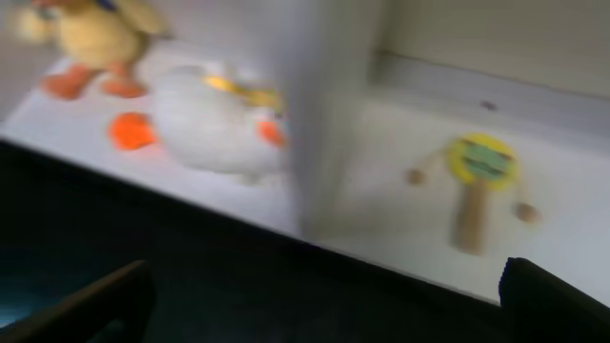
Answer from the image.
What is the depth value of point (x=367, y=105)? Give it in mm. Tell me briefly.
287 millimetres or so.
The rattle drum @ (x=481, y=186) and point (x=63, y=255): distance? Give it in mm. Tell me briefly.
The distance is about 348 millimetres.
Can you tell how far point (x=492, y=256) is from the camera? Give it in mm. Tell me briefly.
227 millimetres, roughly.
